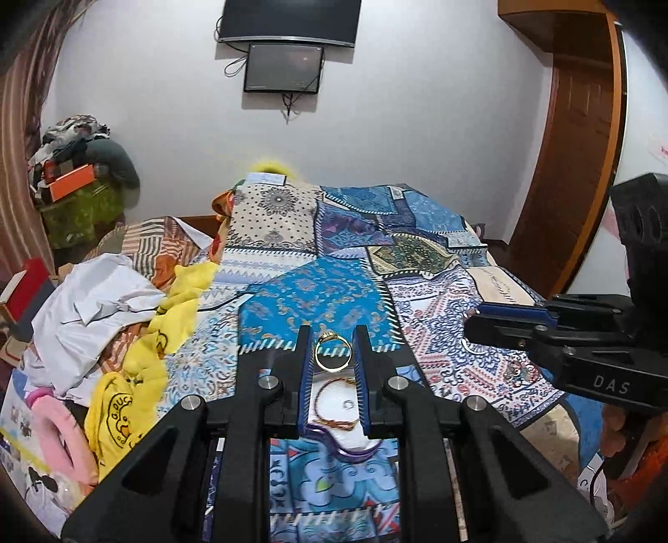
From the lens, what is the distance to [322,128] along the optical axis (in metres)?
1.319

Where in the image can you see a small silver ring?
[348, 404]

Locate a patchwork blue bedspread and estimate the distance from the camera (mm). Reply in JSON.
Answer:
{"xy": [334, 288], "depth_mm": 416}

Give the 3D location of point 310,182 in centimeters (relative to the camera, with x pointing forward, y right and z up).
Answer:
(149.9, -15.0, 53.0)

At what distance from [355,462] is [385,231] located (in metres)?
0.636

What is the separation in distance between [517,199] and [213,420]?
2586 mm

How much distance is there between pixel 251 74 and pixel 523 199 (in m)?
2.325

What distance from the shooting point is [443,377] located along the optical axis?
251 mm

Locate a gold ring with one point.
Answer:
(332, 353)

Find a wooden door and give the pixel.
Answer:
(575,125)

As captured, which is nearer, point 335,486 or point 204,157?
point 335,486

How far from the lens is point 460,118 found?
1389 mm

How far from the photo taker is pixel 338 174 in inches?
59.21

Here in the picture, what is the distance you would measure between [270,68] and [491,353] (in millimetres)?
1455

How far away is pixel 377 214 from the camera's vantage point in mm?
824

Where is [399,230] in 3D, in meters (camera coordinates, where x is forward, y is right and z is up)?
(0.738, 0.192, 0.114)

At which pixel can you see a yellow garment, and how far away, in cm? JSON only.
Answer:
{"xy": [167, 334], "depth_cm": 35.2}

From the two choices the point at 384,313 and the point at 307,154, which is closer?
the point at 384,313

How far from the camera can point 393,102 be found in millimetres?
1283

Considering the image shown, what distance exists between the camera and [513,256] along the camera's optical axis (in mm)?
1959

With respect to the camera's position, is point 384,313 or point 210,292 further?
point 210,292

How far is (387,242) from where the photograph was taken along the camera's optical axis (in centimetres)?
59.4
